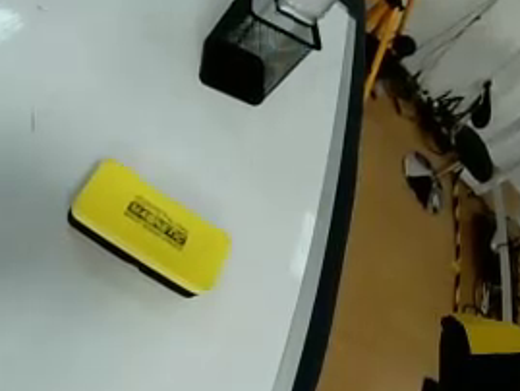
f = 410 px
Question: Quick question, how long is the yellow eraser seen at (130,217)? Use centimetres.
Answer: 10.7cm

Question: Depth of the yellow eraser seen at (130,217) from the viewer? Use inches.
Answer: 10.4in

